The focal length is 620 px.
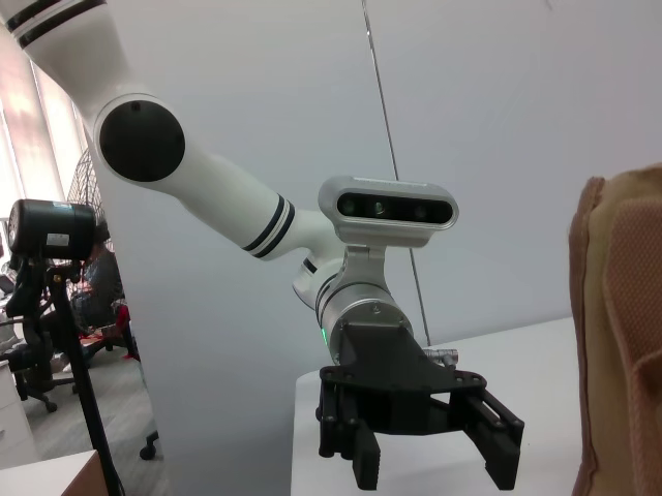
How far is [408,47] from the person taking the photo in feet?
2.724

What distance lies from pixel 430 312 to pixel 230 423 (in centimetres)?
31.6

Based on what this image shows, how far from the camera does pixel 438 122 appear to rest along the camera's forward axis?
0.842 m

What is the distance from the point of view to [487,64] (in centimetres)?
83.8

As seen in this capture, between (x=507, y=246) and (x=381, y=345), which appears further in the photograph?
(x=507, y=246)

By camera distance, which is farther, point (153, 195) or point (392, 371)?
point (153, 195)

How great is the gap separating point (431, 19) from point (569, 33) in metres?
0.185

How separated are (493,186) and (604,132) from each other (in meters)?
0.165

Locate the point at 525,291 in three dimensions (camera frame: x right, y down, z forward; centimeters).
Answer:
(26.0, 5.9, 87.0)

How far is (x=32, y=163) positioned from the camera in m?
3.994

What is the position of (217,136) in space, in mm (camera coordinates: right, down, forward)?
(-159, -149, 832)

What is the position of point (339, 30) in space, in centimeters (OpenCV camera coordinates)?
(0.2, -28.7, 82.4)

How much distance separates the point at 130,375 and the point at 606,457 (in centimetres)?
366.4

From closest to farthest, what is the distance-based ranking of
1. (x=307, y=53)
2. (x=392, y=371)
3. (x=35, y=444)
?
(x=392, y=371)
(x=307, y=53)
(x=35, y=444)

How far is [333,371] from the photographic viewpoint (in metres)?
0.361

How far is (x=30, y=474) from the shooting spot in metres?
1.078

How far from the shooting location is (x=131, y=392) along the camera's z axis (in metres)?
3.294

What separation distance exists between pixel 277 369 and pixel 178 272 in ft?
0.619

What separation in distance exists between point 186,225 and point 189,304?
106 millimetres

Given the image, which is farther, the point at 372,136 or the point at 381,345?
the point at 372,136

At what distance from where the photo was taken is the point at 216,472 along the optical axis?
2.862 feet

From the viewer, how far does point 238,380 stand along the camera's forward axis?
0.860 metres

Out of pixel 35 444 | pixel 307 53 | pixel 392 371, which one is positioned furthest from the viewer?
pixel 35 444
